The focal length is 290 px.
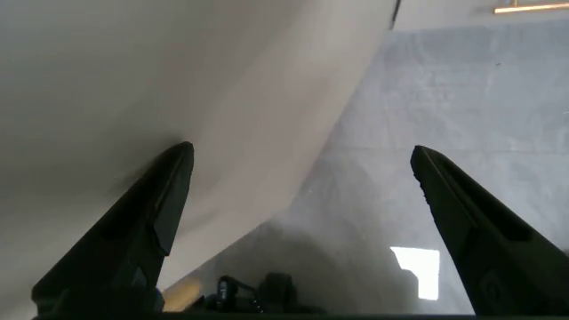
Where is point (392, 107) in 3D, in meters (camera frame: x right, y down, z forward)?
(0.234, -0.113, 0.617)

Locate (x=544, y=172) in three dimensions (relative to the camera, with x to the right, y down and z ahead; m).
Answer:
(0.510, 0.023, 0.559)

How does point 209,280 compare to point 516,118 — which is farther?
point 209,280

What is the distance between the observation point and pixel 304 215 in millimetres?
701

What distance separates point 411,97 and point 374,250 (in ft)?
1.154

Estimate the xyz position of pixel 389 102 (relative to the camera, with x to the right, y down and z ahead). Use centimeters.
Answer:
(22.8, -12.3, 61.8)

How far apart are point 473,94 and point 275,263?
581 millimetres

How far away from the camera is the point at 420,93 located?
602mm

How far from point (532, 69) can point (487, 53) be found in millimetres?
83

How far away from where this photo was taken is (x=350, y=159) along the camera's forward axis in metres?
0.657

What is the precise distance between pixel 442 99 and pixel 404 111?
0.075 metres

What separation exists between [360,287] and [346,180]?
25.8 cm

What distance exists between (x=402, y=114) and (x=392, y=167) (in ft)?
0.385

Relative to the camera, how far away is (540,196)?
0.576m

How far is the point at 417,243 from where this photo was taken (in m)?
0.647

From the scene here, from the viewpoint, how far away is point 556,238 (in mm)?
585

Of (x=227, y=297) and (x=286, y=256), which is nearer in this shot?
(x=227, y=297)

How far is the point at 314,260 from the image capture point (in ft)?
2.306

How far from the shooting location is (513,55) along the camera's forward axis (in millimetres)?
557

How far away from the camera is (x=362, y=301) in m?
0.681
